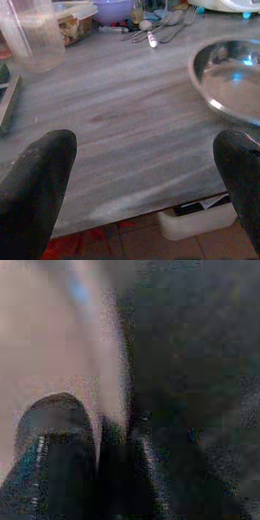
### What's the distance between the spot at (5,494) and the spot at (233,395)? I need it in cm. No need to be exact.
6 centimeters.

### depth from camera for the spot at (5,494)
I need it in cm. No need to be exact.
6 centimeters.

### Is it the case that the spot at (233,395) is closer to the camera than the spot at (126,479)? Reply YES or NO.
NO.

